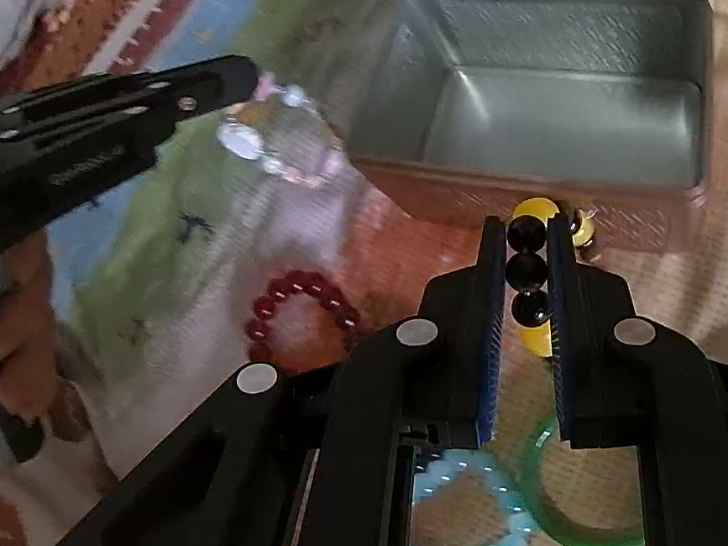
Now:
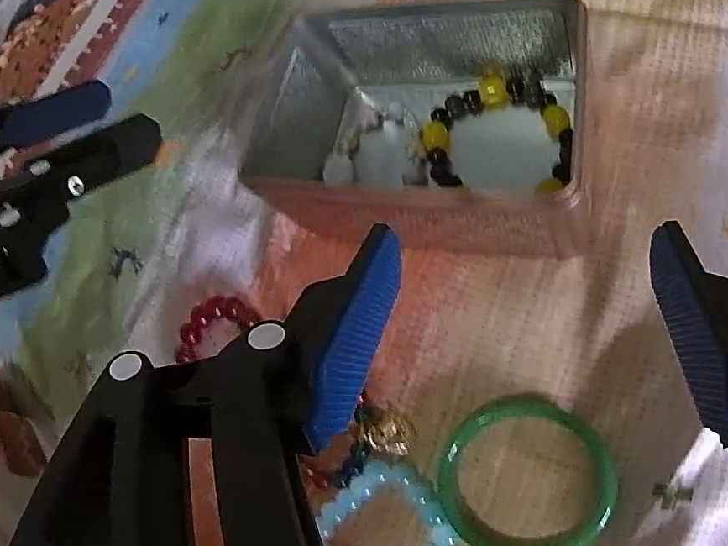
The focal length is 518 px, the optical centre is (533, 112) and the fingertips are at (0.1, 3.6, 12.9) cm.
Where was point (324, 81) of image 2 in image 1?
[426, 57]
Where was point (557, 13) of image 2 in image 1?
[678, 10]
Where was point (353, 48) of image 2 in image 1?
[463, 26]
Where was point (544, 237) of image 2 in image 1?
[659, 233]
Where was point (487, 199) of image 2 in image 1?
[608, 191]
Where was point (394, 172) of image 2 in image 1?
[498, 157]
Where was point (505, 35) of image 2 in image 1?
[621, 28]
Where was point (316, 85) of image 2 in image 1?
[418, 61]
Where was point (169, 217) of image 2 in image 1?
[247, 185]
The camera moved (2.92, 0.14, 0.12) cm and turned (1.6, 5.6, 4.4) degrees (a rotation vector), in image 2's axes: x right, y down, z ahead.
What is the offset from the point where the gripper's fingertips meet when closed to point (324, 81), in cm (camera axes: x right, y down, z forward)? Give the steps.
In image 1: (426, 57)
Lens distortion: too large to triangulate
Depth by eye ≈ 26.0 cm
Right of the camera ≈ -11.2 cm
Down from the camera ≈ -1.7 cm
Offset = (right, down, depth) - fingertips = (-11.2, -1.7, 26.0) - (0.1, 3.6, 12.9) = (-11.3, -5.3, 13.1) cm
Between the fingers? no
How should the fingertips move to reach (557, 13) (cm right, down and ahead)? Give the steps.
In image 1: (678, 10)
Lens distortion: too large to triangulate
Depth by eye ≈ 21.9 cm
Right of the camera = (x - centre x) * depth / focal length = (557 - 533) * 21.9 / 518 = 1.0 cm
Down from the camera = (y - centre y) * depth / focal length = (13 - 112) * 21.9 / 518 = -4.2 cm
Offset = (right, down, depth) - fingertips = (1.0, -4.2, 21.9) - (0.1, 3.6, 12.9) = (0.9, -7.8, 9.0) cm
Between the fingers? no
